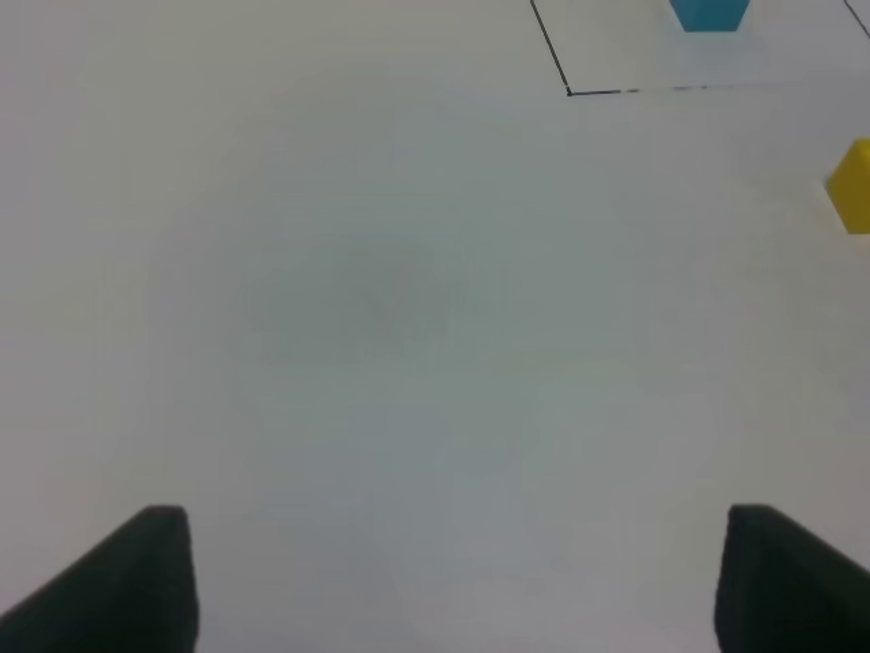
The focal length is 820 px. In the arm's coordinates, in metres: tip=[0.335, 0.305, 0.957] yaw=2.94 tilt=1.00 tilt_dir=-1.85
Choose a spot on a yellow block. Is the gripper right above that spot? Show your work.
Yellow block: pixel (850, 180)
Spot straight below the gripper: below the picture
Offset right in the picture ≈ 0.252 m
Offset up in the picture ≈ 0.285 m
Picture right, in the arm's axes = (cos(yaw), sin(yaw)) = (cos(2.94), sin(2.94)) = (-0.980, 0.200)
Picture up, in the arm's axes = (-sin(yaw), cos(yaw)) = (-0.200, -0.980)
Move = offset right × picture right + offset up × picture up = 0.252 × (-0.980, 0.200) + 0.285 × (-0.200, -0.980) = (-0.304, -0.229) m
Goal = tip + move = (0.335, 0.305) + (-0.304, -0.229) = (0.031, 0.076) m
Distance to move = √((-0.304)² + (-0.229)²) = 0.381 m
Lined up (within 0.02 m)? 0.381 ≥ 0.02, so no
